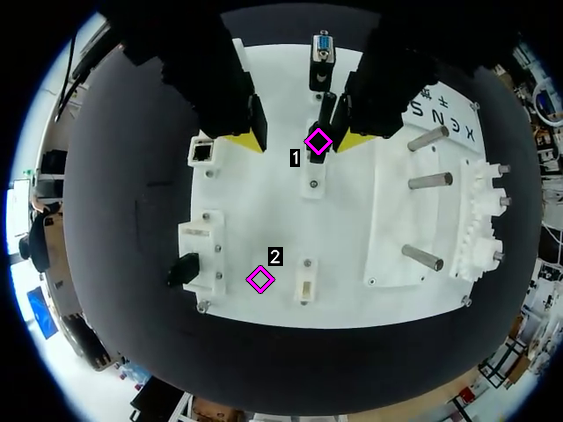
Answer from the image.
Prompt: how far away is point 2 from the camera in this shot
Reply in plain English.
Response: In camera coordinates, point 2 has a depth of 13.5 centimetres.

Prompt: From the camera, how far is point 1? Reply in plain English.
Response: In camera coordinates, point 1 has a depth of 9.0 centimetres.

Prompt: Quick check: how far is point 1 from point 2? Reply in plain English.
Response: The direct distance between point 1 and point 2 works out to 10.4 centimetres.

